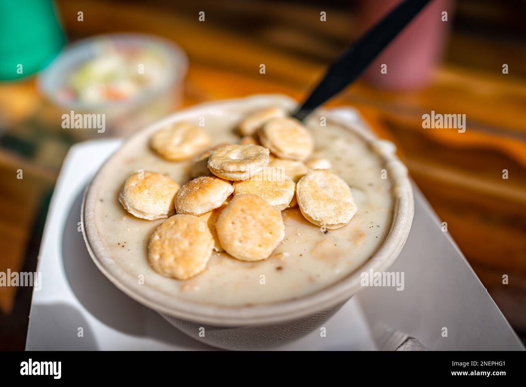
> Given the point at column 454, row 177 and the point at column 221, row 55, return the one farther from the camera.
The point at column 221, row 55.
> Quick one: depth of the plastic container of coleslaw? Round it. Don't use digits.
Thirty-three centimetres.
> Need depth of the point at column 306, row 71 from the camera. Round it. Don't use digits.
Thirty-eight centimetres.
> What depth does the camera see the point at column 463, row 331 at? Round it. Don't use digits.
Nineteen centimetres.
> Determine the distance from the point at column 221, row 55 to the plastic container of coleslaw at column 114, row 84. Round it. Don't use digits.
Nine centimetres.
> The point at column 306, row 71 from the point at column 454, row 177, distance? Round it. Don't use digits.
Fourteen centimetres.
